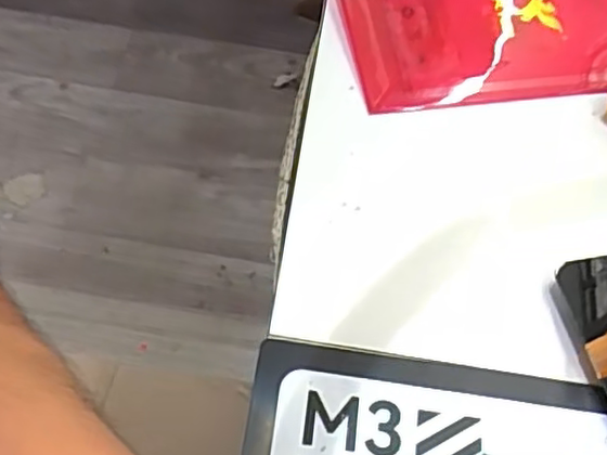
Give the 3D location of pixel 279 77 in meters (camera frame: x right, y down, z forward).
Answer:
(-0.046, -0.285, 1.386)

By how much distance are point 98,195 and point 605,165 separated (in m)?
1.017

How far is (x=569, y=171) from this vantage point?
12.32 inches

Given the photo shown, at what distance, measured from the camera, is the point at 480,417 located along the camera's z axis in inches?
10.04

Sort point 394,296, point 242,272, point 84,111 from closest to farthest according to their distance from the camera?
point 394,296 → point 242,272 → point 84,111

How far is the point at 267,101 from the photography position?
4.426 ft

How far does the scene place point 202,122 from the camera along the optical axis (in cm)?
131.6

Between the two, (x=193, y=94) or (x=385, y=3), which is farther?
(x=193, y=94)

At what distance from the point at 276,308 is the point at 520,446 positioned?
10.1cm

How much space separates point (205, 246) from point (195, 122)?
252 mm

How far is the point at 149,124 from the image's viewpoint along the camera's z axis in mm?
1293

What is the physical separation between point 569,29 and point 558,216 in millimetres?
110

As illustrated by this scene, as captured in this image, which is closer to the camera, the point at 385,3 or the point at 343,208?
the point at 343,208

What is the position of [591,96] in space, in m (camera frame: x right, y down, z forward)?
(0.137, -0.062, 0.343)

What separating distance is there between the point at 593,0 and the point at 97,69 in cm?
115.4

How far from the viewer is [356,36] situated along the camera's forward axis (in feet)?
1.141

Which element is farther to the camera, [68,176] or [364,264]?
[68,176]

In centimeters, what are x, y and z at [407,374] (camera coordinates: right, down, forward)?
(3.8, 5.4, 26.2)

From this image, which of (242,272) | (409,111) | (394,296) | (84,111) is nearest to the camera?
(394,296)

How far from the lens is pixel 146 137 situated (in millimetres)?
1279

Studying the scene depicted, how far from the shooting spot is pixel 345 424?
9.82 inches

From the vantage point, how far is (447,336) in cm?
27.3

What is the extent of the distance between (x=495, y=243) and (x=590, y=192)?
5.1 centimetres
